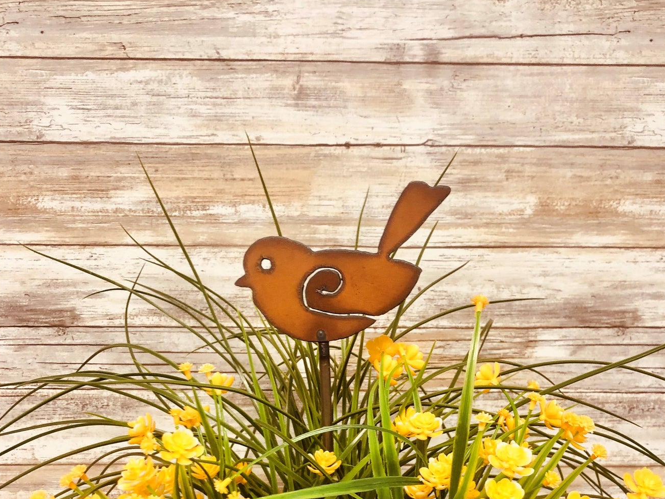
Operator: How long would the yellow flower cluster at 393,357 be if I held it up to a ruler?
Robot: 44 mm.
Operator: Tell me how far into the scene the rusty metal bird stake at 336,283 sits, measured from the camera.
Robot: 820 mm.
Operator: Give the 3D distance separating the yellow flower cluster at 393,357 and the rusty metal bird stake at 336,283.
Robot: 97 mm.
